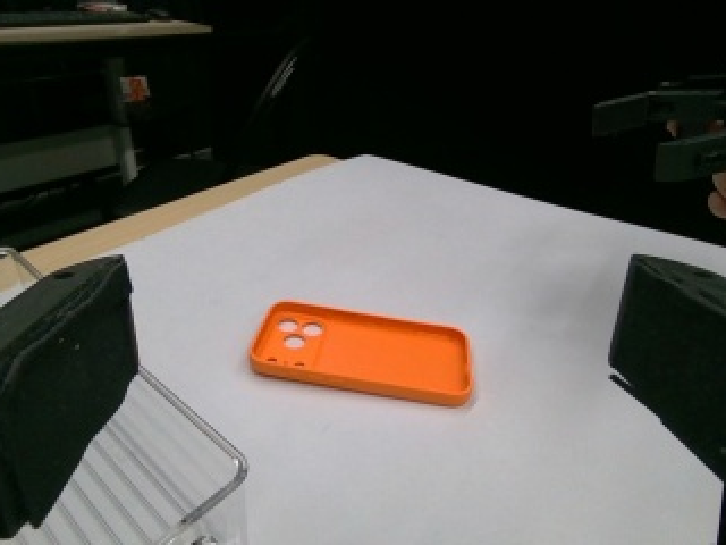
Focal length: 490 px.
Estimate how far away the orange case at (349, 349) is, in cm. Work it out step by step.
True size ≈ 15.8 cm
Edges: (257, 334), (470, 370)
Size in pixels = √((470 − 257)² + (370 − 334)²) = 216 px
Depth = focal length × true size ÷ size in pixels = 490 × 15.8 ÷ 216 = 35.8 cm
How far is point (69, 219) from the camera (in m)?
1.874
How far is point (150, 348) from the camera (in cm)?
35.8
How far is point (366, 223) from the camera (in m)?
0.555
